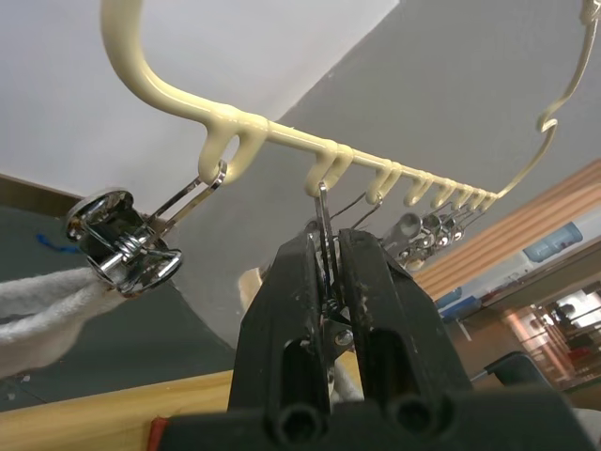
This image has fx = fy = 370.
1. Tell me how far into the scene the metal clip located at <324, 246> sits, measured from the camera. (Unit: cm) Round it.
around 10 centimeters
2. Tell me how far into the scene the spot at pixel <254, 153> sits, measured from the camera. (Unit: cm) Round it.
around 10 centimeters
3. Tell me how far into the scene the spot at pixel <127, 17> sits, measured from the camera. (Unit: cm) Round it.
around 7 centimeters
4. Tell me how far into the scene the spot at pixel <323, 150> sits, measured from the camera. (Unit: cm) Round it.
around 11 centimeters
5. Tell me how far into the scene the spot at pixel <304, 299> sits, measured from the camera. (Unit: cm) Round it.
around 7 centimeters
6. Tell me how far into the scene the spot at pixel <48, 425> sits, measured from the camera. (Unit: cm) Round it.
around 25 centimeters
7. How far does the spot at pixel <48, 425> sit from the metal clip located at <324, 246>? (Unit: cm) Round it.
around 27 centimeters
